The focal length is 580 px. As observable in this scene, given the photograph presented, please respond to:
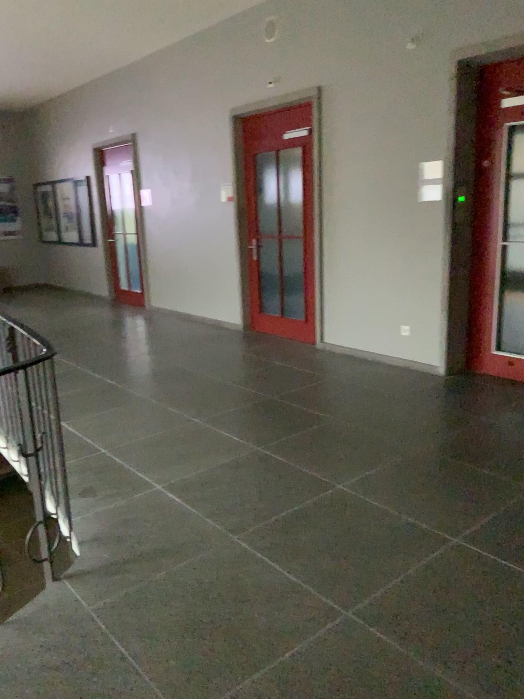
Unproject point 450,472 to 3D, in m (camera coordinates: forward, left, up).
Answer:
(3.11, -1.01, -0.70)

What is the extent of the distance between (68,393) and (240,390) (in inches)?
55.2

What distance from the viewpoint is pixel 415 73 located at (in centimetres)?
447

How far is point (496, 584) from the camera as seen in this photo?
220 centimetres

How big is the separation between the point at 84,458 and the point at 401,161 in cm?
332

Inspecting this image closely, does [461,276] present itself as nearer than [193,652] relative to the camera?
No

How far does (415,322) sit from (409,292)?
10.1 inches

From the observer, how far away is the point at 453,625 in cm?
200

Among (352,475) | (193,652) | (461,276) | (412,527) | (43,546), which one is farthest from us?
(461,276)

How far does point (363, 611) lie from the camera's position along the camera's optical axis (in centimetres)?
208

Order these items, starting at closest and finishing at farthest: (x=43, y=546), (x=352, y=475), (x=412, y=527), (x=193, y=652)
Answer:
(x=193, y=652), (x=43, y=546), (x=412, y=527), (x=352, y=475)

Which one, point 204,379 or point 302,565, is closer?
point 302,565

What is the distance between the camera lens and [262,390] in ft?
15.1

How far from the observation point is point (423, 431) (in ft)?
12.1

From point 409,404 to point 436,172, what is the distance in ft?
5.98

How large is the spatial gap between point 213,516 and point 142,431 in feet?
4.18

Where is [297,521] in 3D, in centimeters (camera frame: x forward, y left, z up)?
(269, -17, -83)

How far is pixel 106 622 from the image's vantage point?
2.08 m

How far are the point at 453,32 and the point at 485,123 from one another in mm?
686

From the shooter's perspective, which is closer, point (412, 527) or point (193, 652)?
point (193, 652)

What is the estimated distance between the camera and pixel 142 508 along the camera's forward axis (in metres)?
2.88

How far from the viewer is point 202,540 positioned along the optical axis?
2.57 metres

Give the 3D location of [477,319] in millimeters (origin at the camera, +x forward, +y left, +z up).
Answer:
(4699, -1755, 181)
